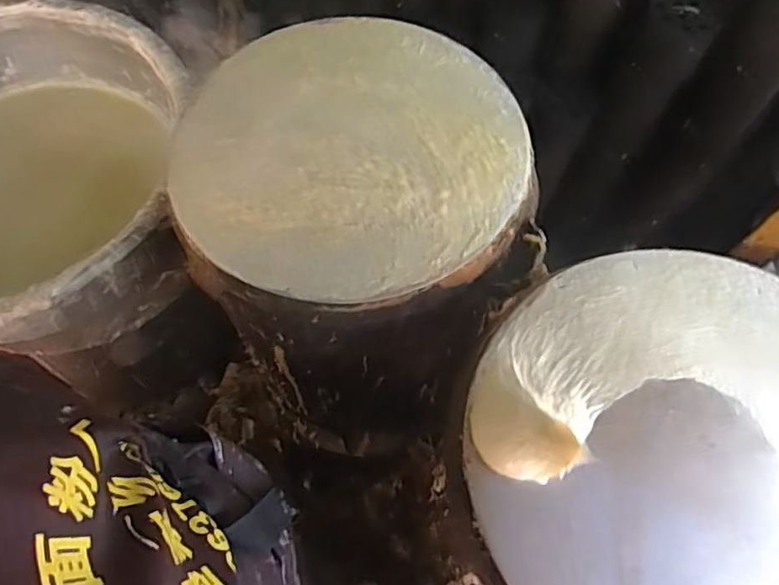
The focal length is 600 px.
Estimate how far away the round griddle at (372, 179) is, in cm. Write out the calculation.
Endpoints: (168, 165), (535, 167)
Real span ≈ 38.9 cm
Span in pixels = √((535 − 168)² + (167 − 165)²) = 367 px
Depth = focal length × real span ÷ span in pixels = 600 × 38.9 ÷ 367 = 63.6 cm
